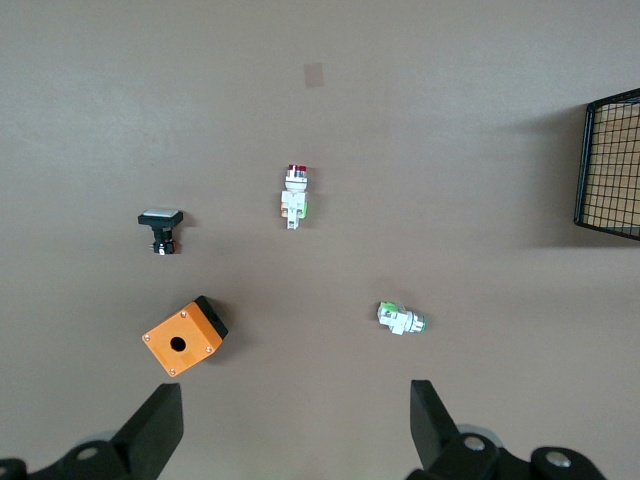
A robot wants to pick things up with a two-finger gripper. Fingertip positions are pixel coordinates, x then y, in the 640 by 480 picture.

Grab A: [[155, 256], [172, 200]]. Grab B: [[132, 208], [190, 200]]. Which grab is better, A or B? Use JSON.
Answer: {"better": "A", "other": "slips"}

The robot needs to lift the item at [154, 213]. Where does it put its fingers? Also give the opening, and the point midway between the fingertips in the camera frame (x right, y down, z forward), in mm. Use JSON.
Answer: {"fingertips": [[134, 222], [193, 226]], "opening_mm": 87, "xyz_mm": [-225, -29, 547]}

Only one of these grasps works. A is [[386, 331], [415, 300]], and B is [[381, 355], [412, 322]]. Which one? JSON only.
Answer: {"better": "A", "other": "finger_hits_object"}

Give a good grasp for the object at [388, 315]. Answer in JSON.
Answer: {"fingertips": [[385, 333], [413, 297]]}

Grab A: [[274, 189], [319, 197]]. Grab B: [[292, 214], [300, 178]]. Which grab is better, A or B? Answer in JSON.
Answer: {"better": "A", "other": "too_narrow"}

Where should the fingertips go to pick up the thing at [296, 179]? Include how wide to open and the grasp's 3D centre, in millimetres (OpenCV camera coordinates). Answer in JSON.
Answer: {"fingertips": [[278, 194], [314, 198]], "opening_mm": 50, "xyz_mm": [-36, -65, 527]}

